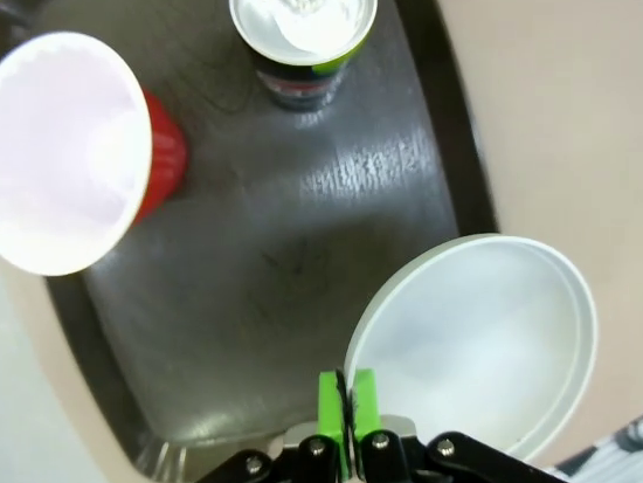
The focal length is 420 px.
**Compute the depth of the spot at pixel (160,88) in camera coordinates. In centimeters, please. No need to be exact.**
24 centimeters.

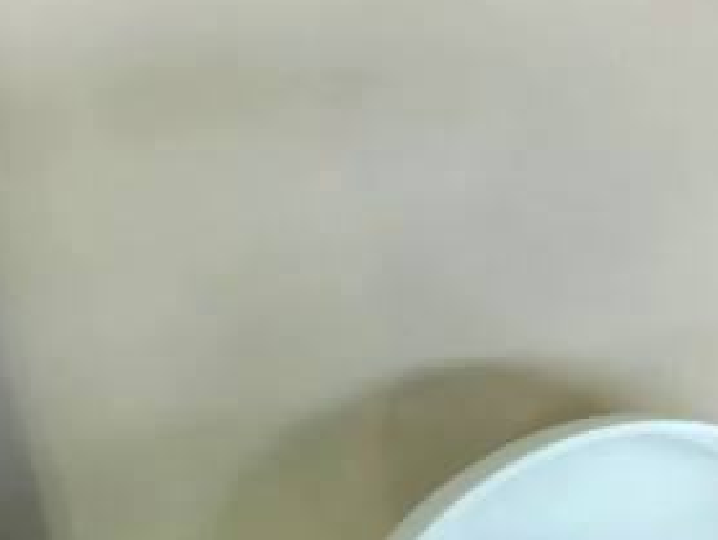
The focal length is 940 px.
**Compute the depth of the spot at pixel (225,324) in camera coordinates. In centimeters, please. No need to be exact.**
18 centimeters.

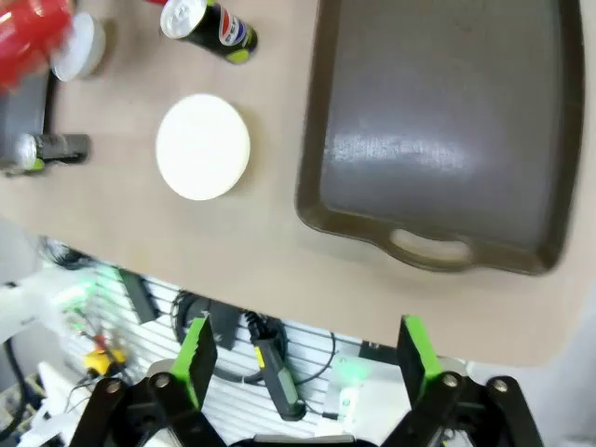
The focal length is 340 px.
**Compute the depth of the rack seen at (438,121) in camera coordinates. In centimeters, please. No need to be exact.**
31 centimeters.

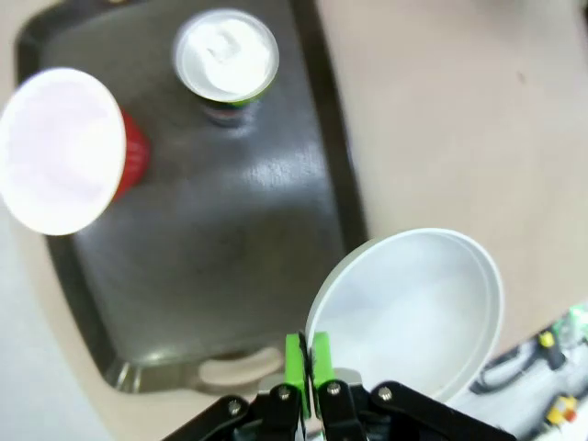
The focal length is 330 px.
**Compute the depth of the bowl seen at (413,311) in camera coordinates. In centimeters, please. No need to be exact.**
18 centimeters.

